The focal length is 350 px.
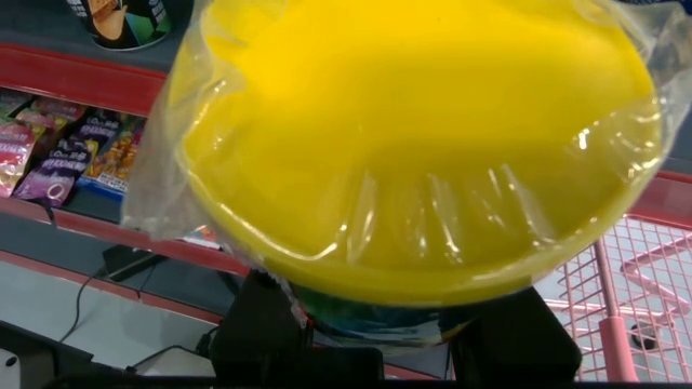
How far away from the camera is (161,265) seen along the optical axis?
103.6 cm

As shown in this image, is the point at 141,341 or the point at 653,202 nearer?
the point at 653,202

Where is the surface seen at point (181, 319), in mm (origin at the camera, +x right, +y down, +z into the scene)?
(-492, 376, 1069)

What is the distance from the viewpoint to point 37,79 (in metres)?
0.311

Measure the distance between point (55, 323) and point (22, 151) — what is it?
63.7 centimetres

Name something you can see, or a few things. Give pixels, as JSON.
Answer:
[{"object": "pink cart", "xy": [638, 292]}]

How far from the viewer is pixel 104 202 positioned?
26.92 inches

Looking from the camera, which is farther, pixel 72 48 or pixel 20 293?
pixel 20 293

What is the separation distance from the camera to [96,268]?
1020 mm

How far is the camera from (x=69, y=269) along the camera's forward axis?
3.360ft

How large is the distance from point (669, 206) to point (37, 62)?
503 mm

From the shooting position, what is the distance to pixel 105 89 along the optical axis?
0.300 m

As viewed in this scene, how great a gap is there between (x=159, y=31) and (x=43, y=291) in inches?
47.96

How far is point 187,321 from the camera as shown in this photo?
106.5cm

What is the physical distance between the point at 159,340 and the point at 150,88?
0.999 metres

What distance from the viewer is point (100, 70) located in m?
0.291

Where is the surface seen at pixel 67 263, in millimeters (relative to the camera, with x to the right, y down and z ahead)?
(-804, 200, 1031)

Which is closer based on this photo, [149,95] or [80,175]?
[149,95]
